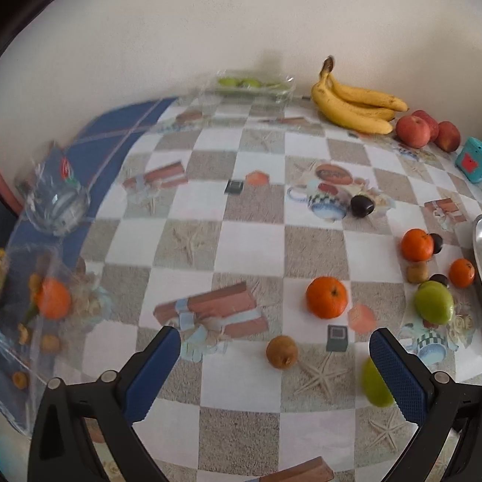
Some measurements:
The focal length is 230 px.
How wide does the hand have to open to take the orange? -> 3.7 cm
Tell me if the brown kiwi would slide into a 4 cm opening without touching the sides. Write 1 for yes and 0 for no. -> 1
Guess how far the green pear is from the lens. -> 14.4 cm
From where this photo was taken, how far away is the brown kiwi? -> 15.9 cm
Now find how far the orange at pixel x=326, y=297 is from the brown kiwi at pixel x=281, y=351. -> 5.5 cm
